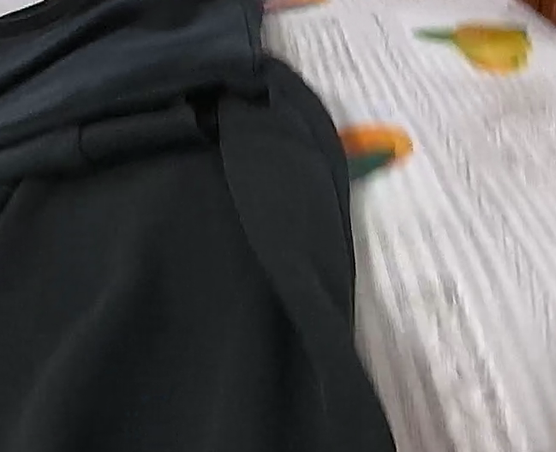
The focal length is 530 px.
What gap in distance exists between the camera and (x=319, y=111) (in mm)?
243

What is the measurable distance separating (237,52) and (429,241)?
151 mm

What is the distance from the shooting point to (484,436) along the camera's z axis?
136 mm

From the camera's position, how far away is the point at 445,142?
0.243 meters

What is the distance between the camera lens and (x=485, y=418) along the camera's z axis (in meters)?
0.140

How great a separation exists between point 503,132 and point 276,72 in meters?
0.119

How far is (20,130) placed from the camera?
25.9 centimetres

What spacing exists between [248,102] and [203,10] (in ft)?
0.483

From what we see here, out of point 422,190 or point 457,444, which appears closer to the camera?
point 457,444

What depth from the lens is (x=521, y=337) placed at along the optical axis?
159 mm

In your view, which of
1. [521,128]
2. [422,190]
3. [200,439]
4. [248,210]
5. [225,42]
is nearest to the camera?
[200,439]

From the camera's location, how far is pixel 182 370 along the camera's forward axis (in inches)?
6.02

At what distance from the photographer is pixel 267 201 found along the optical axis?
0.195 meters

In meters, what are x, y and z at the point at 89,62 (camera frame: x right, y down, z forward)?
(-0.118, -0.105, 0.308)

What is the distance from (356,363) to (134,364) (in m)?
0.068

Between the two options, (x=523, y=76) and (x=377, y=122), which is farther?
(x=523, y=76)

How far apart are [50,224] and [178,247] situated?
0.063 metres

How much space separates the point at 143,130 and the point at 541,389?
7.72 inches

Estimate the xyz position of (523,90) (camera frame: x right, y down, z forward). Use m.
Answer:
(0.139, -0.085, 0.281)

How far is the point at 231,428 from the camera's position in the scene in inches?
5.26

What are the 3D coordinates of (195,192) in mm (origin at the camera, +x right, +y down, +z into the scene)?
(-33, -14, 213)

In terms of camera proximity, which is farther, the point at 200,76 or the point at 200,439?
the point at 200,76

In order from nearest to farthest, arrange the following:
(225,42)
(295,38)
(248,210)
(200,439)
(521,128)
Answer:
(200,439), (248,210), (521,128), (225,42), (295,38)
